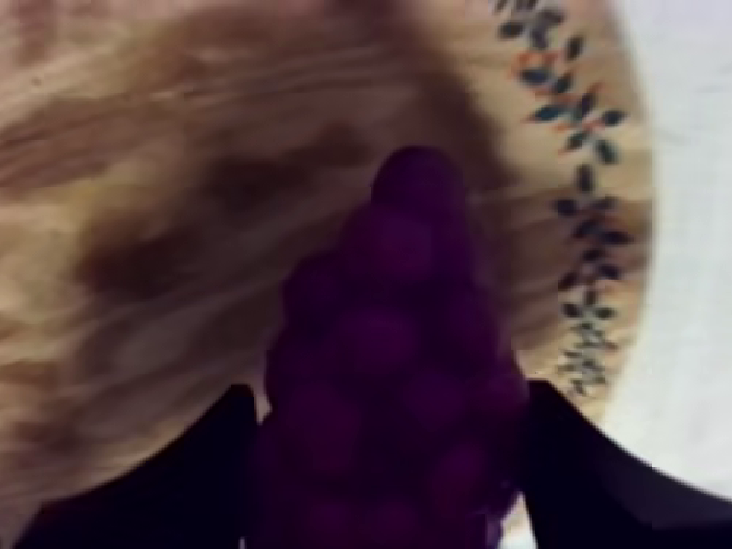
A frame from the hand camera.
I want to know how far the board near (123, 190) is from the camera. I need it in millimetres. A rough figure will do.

That's 141 millimetres.

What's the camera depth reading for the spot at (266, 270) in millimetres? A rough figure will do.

Looks like 155 millimetres.

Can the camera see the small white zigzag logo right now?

No

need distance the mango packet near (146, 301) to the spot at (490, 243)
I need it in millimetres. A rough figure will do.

This image doesn't seem to have a mango packet in it.

